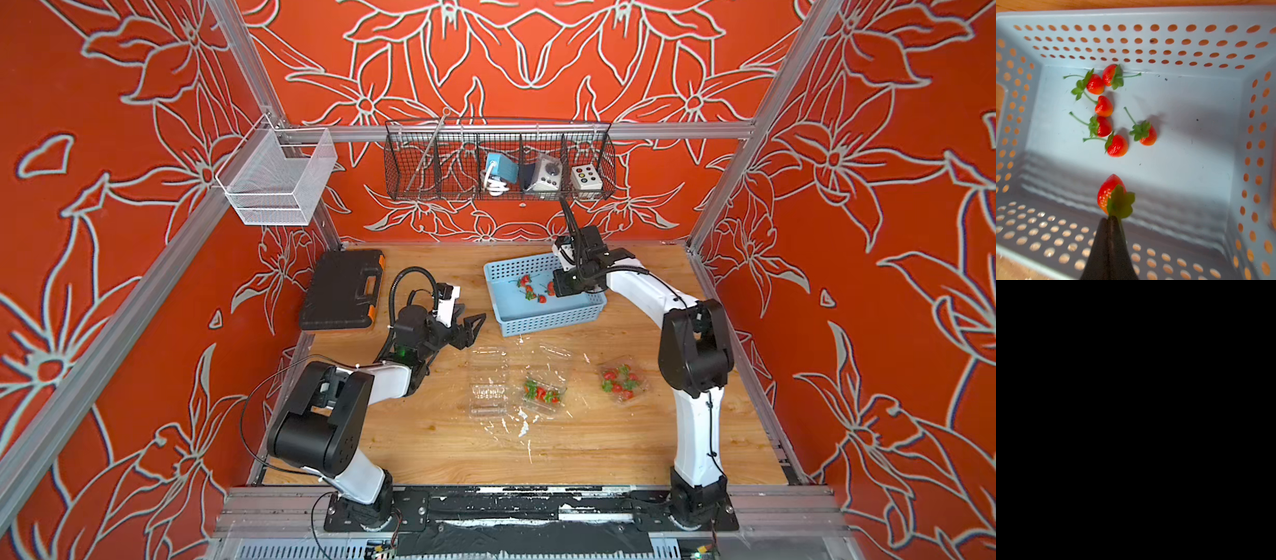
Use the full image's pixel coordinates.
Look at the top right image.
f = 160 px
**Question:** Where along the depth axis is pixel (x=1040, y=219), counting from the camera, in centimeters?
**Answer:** Roughly 16.9 cm.

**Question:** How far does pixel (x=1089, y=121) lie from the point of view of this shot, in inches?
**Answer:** About 8.2 in from the camera.

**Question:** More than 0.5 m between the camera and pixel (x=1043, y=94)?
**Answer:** no

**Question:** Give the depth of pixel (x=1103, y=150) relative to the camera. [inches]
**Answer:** About 8.1 in.

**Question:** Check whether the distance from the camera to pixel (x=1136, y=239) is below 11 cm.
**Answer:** no

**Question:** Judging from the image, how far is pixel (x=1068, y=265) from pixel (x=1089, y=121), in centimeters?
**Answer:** Straight line: 14.8 cm.

